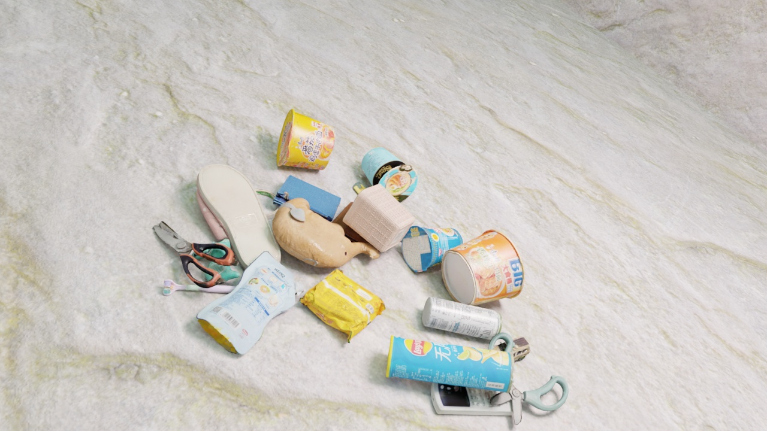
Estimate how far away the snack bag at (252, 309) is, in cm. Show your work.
Opposite edges: (288, 269), (216, 341)
Physical size parallel to the image plane ≈ 18.0 cm
Apparent size = √((288 - 216)² + (341 - 269)²) = 102 px
Focal length ≈ 550 px
Distance from the camera = focal length · physical size / apparent size = 550 · 18.0 / 102 = 97.1 cm
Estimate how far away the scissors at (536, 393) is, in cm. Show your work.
Opposite edges: (489, 342), (564, 403)
Physical size parallel to the image plane ≈ 17.5 cm
Apparent size = √((564 - 489)² + (403 - 342)²) = 97 px
Distance from the camera = focal length · physical size / apparent size = 550 · 17.5 / 97 = 99.2 cm
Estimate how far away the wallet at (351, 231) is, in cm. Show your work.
Opposite edges: (350, 202), (378, 255)
Physical size parallel to the image plane ≈ 13.1 cm
Apparent size = √((378 - 350)² + (255 - 202)²) = 60 px
Distance from the camera = focal length · physical size / apparent size = 550 · 13.1 / 60 = 120.1 cm
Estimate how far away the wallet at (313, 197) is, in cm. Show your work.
Opposite edges: (279, 188), (336, 210)
Physical size parallel to the image plane ≈ 13.5 cm
Apparent size = √((336 - 279)² + (210 - 188)²) = 61 px
Distance from the camera = focal length · physical size / apparent size = 550 · 13.5 / 61 = 121.7 cm
